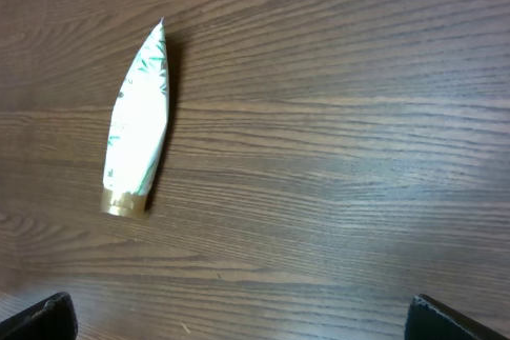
do i go right to grab the tube at (140, 114)?
A: Yes
B: No
B

Give me the depth of the tube at (140, 114).
A: 0.361 m
B: 0.218 m
A

